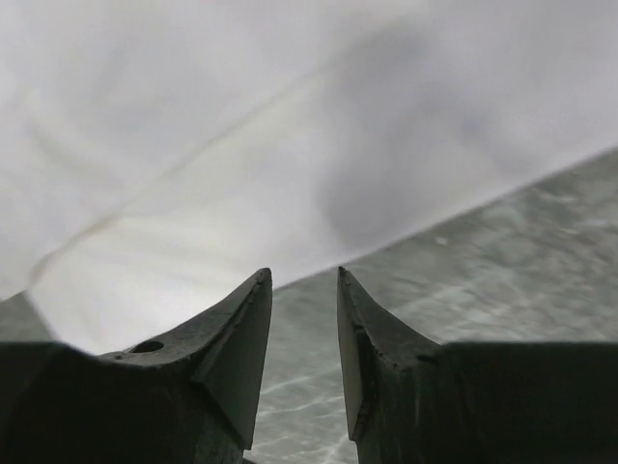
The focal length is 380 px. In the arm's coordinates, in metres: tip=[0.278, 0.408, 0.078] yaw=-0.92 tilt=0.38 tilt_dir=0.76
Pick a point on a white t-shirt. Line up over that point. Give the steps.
White t-shirt: at (242, 127)
Spot straight below the gripper: (313, 209)
Error right in the image ≈ -0.034 m
Error up in the image ≈ 0.044 m
Image right, in the arm's axes = (cos(yaw), sin(yaw)) = (cos(-0.92), sin(-0.92)) = (0.606, -0.796)
Image up, in the arm's axes = (-sin(yaw), cos(yaw)) = (0.796, 0.606)
Move = error right * image right + error up * image up = -0.034 * (0.606, -0.796) + 0.044 * (0.796, 0.606) = (0.014, 0.054) m
Target = tip + move = (0.278, 0.408) + (0.014, 0.054) = (0.292, 0.462) m
Distance to move = sqrt(0.014^2 + 0.054^2) = 0.056 m
Lined up already (within 0.02 m)? 0.056 >= 0.02, so no
